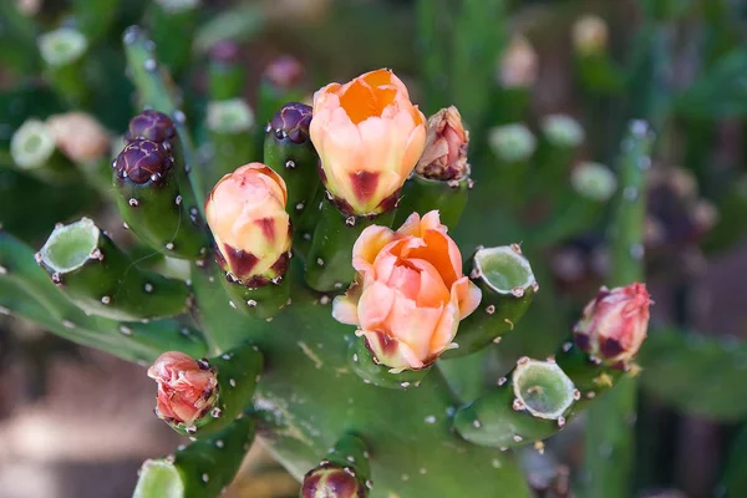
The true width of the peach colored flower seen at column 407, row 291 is 0.037 meters.
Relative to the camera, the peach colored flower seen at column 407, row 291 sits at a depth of 0.291 meters.
